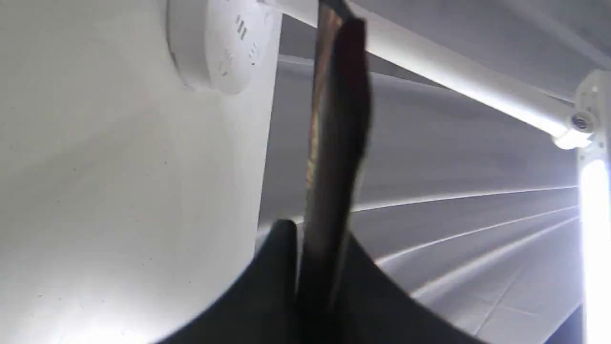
Point [559, 302] is how far from the camera, in m? Leave out the unit. -> 1.57
Give me the range from the camera to point [115, 270]. I need it in m. Leave out the unit. -> 0.35
What is the distance between the camera and point [547, 286], in m? Leave out the unit. -> 1.54
How far does the camera sit from point [86, 88], in m? Leave out the unit. -> 0.27
